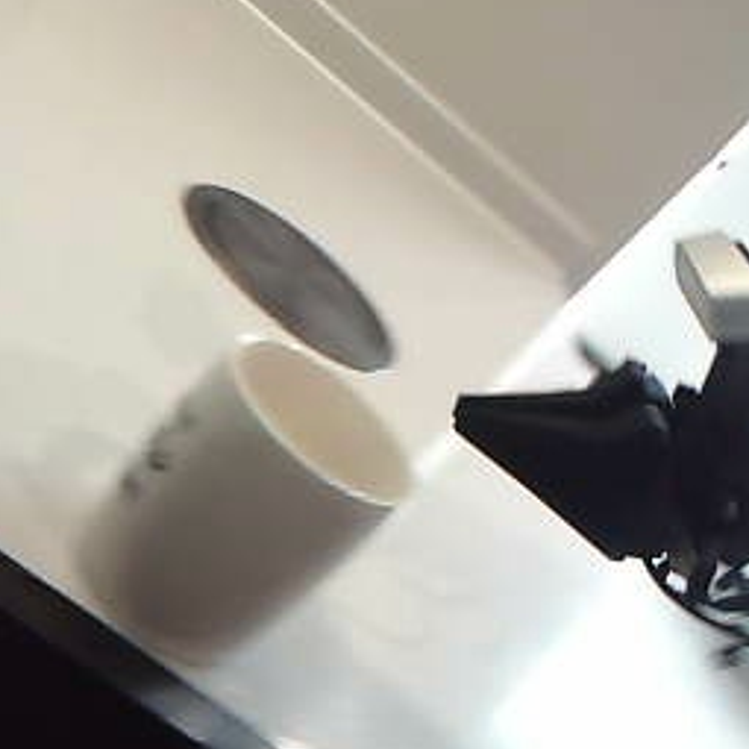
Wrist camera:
Operator: In a Cartesian frame with y pointing up over the image, would subtracting the y of the round metal disc at (268, 259) from the y of the white ceramic cylindrical mug at (268, 468) give a positive or negative number?
Robot: negative
Operator: Were the photo printed and hung upside down on a wall, which of the white ceramic cylindrical mug at (268, 468) or the round metal disc at (268, 259) would be seen nearer the floor?
Robot: the round metal disc
